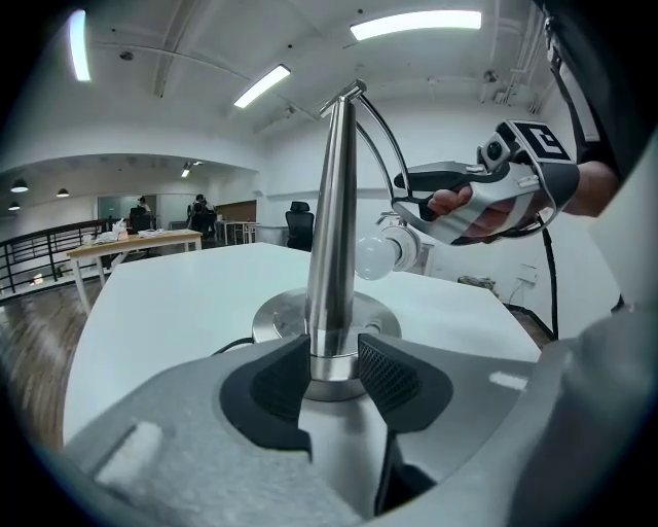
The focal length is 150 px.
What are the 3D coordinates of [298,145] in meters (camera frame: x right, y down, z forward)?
(-0.710, -2.513, 2.940)

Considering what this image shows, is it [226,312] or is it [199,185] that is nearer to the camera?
[226,312]

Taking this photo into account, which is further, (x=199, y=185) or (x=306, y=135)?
(x=199, y=185)

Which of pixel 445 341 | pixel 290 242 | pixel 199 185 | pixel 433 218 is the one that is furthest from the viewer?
pixel 199 185

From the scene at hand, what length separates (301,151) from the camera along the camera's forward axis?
2.93 metres

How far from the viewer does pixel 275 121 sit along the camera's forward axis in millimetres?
2681

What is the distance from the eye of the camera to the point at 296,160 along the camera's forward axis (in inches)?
120.02

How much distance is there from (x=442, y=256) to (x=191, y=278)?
2.62m

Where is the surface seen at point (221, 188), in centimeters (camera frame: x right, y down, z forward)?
(-424.2, -273.6, 498.3)

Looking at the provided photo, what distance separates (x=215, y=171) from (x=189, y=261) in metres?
6.86

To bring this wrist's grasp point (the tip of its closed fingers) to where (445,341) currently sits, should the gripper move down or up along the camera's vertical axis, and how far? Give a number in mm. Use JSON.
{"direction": "down", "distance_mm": 53}

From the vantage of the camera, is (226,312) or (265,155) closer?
(226,312)

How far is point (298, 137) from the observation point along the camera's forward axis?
2.90 m

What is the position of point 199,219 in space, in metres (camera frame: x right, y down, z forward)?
(-3.637, -1.099, 3.487)

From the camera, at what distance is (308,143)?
279.7 cm

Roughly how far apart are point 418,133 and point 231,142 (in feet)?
12.71

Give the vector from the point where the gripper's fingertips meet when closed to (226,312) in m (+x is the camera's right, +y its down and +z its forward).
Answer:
(-0.160, 0.024, 0.085)

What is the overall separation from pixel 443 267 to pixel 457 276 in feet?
0.82

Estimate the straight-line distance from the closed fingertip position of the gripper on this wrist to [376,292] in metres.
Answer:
0.20

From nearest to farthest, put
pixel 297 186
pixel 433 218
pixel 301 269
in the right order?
pixel 433 218 → pixel 301 269 → pixel 297 186

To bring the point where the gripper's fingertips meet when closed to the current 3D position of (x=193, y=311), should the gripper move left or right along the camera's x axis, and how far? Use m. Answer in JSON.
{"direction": "left", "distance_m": 0.212}

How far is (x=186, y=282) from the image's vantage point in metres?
0.26

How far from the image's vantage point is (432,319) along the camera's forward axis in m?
0.20

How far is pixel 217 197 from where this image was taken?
206.24 inches

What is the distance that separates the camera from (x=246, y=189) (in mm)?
4215

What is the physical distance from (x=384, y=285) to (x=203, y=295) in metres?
0.36

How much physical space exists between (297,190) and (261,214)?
1.51m
